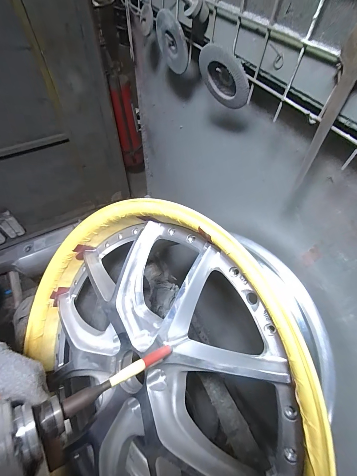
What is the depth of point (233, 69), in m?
0.35
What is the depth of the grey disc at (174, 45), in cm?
45.0
